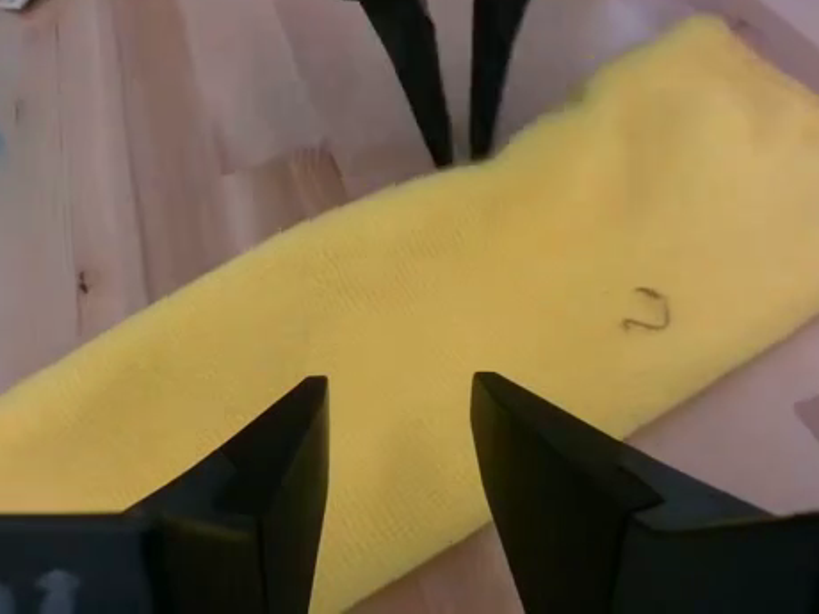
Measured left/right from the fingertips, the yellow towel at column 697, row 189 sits 4 in to the right.
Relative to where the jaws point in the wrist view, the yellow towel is 1 in up.
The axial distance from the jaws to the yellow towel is 3 in.
